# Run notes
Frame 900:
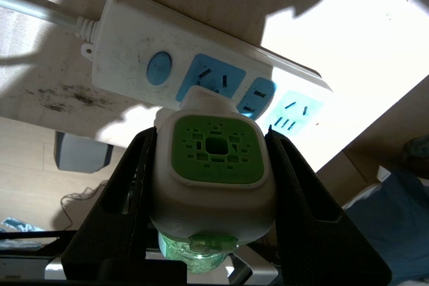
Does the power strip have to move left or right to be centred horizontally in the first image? right
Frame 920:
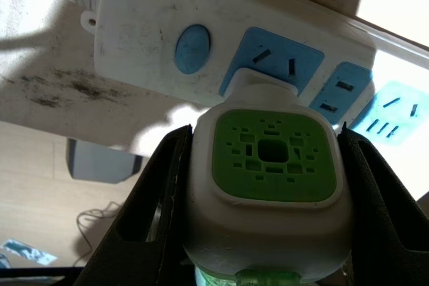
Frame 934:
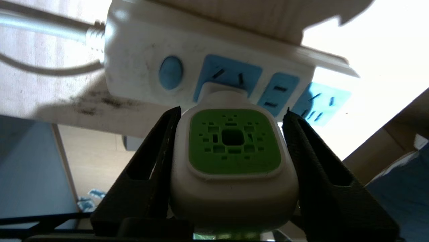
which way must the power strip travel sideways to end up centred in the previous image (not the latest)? right
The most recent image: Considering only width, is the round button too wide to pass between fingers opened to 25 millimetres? no
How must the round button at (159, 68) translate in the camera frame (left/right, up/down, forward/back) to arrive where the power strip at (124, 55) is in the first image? left: 19 millimetres, up: 6 millimetres and back: 6 millimetres
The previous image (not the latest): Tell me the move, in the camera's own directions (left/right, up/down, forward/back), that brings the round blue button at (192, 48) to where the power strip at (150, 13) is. left: 15 millimetres, up: 11 millimetres and back: 9 millimetres
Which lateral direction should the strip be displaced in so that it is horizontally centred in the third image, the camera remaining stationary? right
